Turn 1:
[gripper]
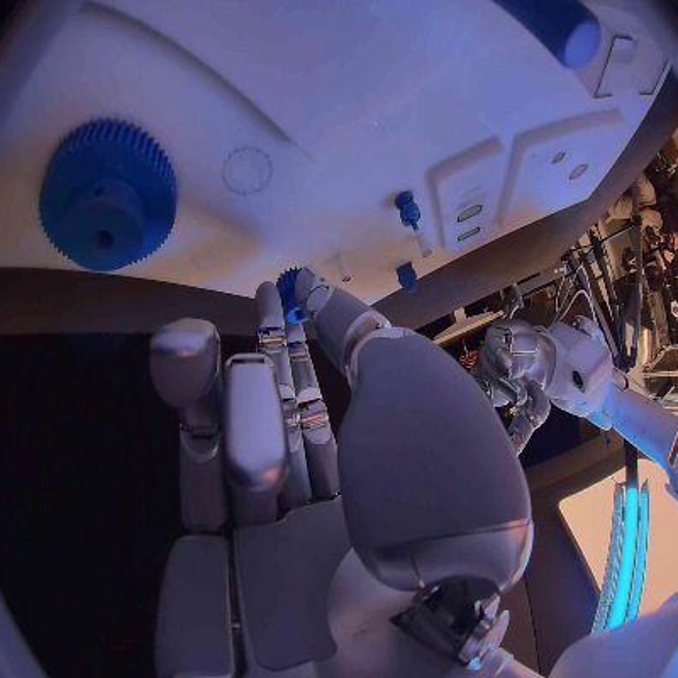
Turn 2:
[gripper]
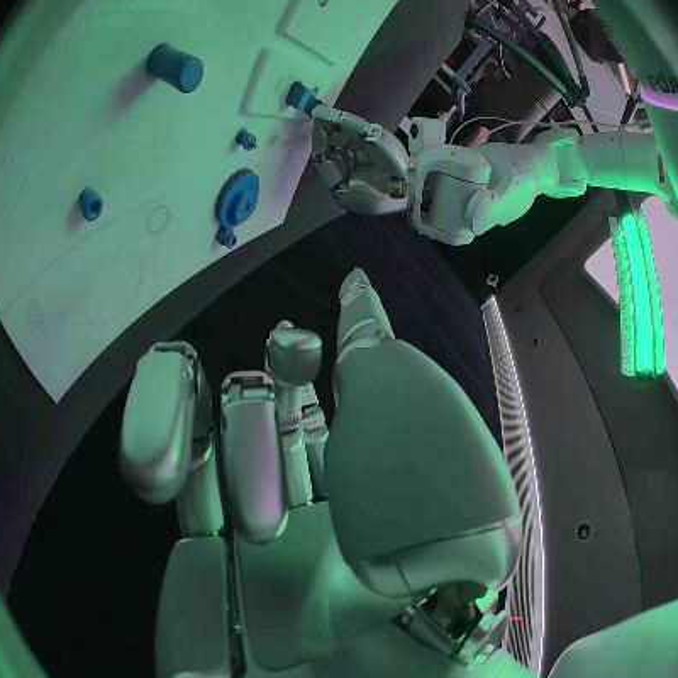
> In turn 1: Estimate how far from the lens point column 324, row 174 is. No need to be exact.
0.11 m, roughly.
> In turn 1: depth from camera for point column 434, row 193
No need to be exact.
About 0.14 m from the camera.
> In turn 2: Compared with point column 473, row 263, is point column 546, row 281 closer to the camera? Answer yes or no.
yes
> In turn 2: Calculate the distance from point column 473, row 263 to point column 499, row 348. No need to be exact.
Roughly 0.94 m in a straight line.
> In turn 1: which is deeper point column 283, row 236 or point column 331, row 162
Point column 283, row 236 sits farther back.
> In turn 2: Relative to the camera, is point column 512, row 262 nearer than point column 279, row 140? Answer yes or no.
no
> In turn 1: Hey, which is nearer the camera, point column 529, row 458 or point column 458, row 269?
I'd say point column 458, row 269.
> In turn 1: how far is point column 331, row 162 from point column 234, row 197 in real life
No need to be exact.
Close to 0.05 m.
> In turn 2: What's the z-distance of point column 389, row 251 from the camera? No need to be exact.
1.60 m or so.
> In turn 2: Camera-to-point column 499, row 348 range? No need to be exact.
About 1.91 m from the camera.
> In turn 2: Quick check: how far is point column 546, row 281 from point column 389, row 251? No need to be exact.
That's roughly 1.83 m.
